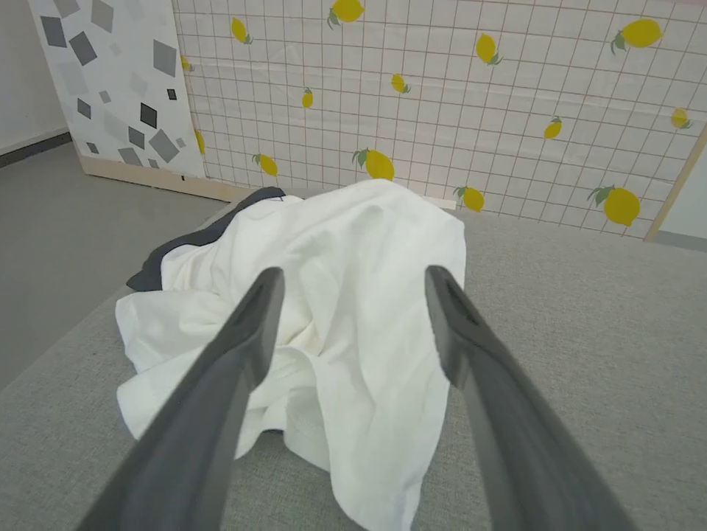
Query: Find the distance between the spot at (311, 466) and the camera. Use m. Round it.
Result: The depth at the spot at (311, 466) is 0.21 meters.
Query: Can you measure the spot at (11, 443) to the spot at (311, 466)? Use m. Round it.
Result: Straight-line distance, the spot at (11, 443) to the spot at (311, 466): 0.18 meters.
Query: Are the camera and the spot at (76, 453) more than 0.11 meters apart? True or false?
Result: True.
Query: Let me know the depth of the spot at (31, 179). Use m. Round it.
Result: The camera sees the spot at (31, 179) at a depth of 1.33 meters.
